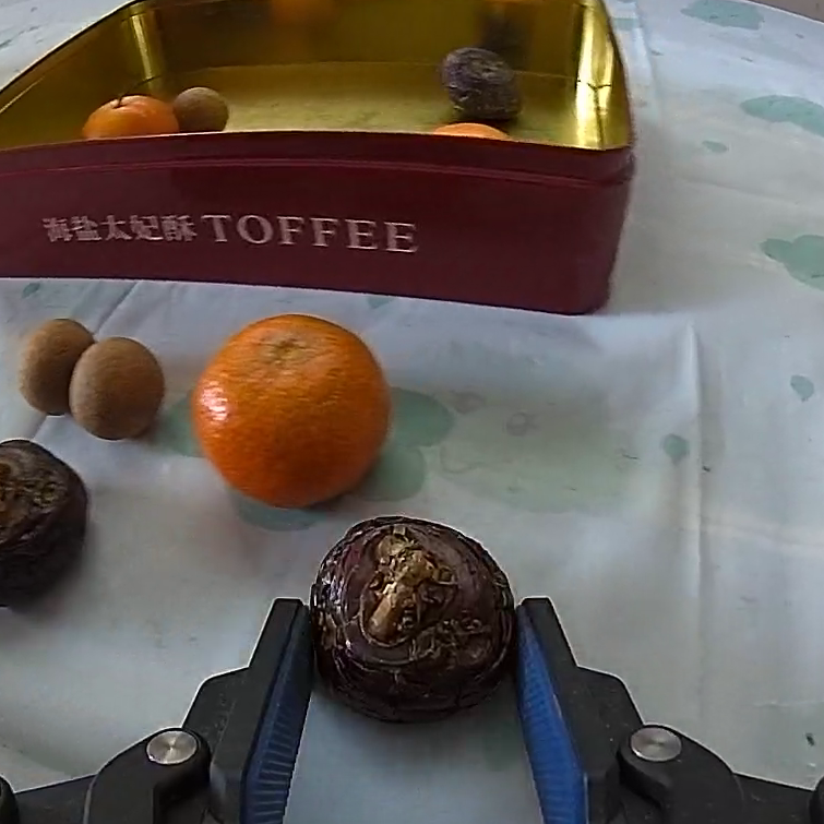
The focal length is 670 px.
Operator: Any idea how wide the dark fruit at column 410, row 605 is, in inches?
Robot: 1.3
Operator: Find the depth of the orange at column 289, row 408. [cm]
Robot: 12.8
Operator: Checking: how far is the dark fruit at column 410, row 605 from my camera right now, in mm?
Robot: 108
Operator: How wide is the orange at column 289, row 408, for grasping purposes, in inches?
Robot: 1.6
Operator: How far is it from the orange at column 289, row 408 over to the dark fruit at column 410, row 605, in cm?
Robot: 4.5
